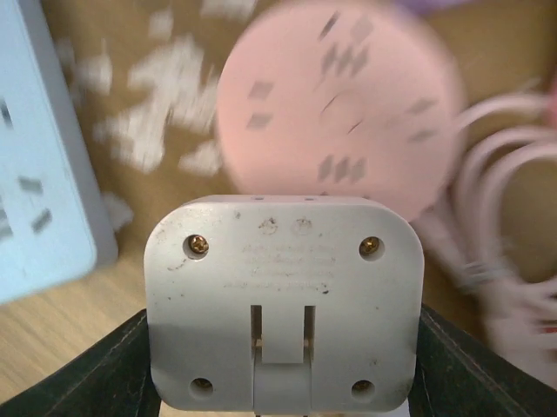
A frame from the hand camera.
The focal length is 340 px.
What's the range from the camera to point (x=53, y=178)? ~12.1 centimeters
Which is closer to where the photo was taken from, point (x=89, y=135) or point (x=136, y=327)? point (x=136, y=327)
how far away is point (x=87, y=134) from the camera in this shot ~14.9 centimeters
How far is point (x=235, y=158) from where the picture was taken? ~12.8 centimeters
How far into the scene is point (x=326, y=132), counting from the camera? ~13.3 centimeters
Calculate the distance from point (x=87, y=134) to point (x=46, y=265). ~6.2 centimeters
